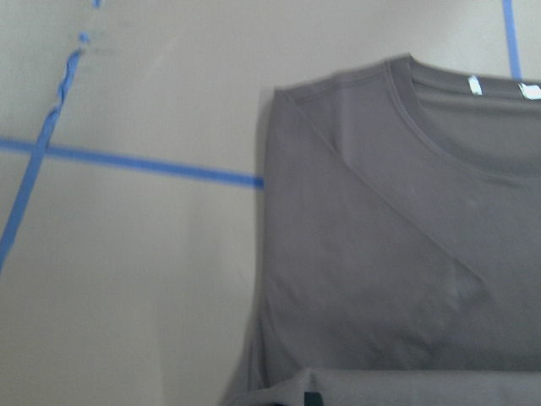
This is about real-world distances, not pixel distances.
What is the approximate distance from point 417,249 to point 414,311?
0.154 ft

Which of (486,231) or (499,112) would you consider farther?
(499,112)

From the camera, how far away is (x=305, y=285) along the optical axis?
0.948ft

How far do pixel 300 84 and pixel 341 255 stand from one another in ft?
0.51

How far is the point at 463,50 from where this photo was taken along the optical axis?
377mm

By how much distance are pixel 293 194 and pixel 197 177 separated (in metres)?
0.08

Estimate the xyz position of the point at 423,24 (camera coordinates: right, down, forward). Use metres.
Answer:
(0.149, -0.176, 0.384)

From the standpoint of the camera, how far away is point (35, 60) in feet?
1.10

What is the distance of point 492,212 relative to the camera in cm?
32.1

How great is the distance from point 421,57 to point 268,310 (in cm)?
27.3

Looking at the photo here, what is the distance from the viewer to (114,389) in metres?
0.26

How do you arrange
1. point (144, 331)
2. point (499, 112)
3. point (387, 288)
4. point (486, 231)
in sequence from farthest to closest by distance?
point (499, 112), point (486, 231), point (387, 288), point (144, 331)

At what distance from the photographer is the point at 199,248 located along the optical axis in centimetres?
29.4

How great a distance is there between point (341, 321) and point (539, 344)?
14.8 cm

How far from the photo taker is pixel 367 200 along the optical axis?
31.4 centimetres

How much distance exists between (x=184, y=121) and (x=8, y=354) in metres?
0.21

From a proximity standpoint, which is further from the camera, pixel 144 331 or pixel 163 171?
pixel 163 171

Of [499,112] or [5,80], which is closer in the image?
[5,80]

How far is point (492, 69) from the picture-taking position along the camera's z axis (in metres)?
0.37

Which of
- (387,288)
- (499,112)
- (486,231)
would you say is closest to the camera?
(387,288)

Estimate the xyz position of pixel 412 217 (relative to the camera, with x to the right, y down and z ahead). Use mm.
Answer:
(113, 10, 314)

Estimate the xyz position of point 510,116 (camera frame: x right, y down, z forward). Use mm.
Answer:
(216, -80, 354)

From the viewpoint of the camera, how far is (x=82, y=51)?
1.127 ft
